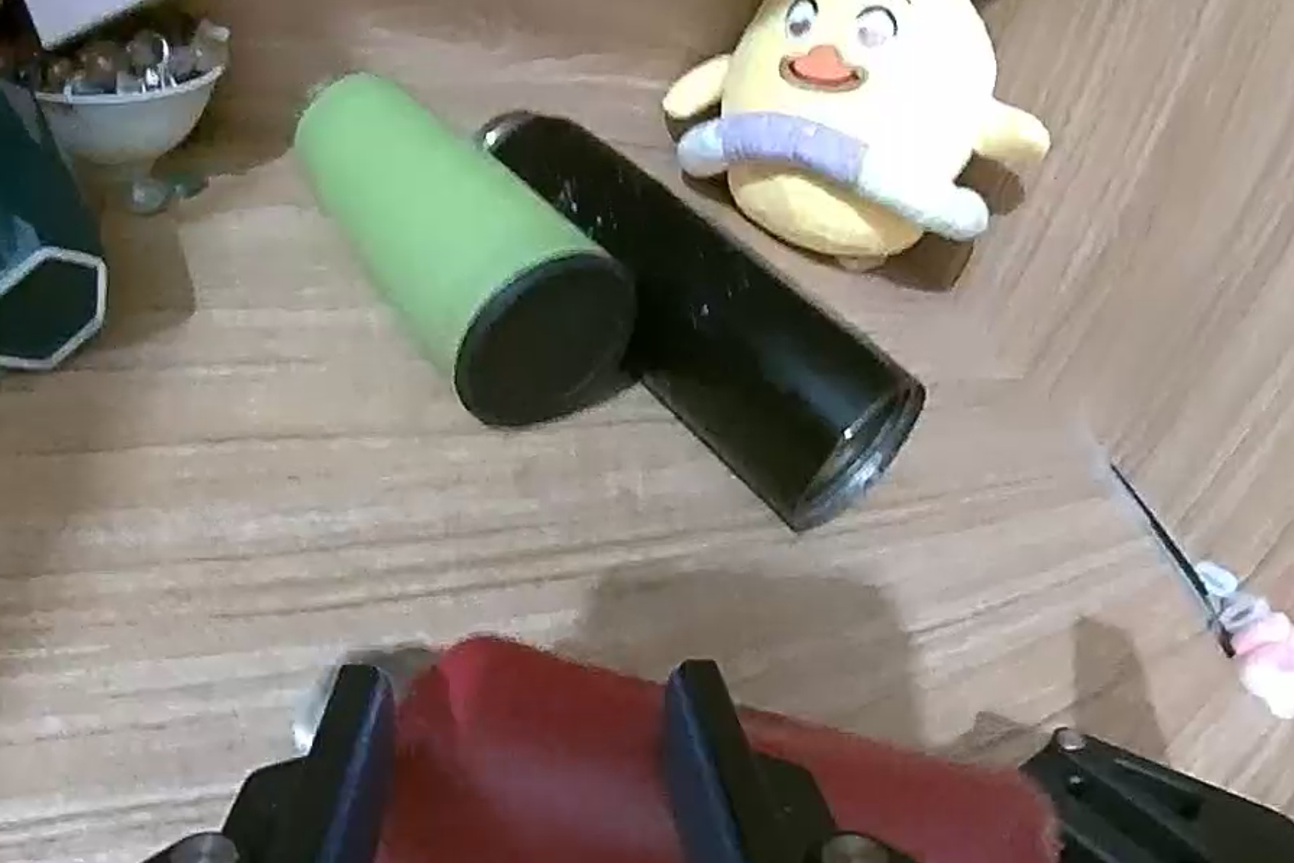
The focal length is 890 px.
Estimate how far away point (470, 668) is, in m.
0.140
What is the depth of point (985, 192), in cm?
46.2
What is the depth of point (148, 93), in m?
0.303
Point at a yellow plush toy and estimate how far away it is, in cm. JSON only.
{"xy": [858, 96], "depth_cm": 39.8}
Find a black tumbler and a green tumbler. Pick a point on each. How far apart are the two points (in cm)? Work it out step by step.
Black tumbler: at (801, 409), depth ≈ 26.2 cm
Green tumbler: at (496, 285), depth ≈ 25.0 cm
Offset in the image plane ≈ 9.8 cm
Depth offset = 26.2 − 25.0 = 1.2 cm
Total distance = √(offset in the image plane² + depth offset²) = √(9.8² + 1.2²) = 9.9 cm
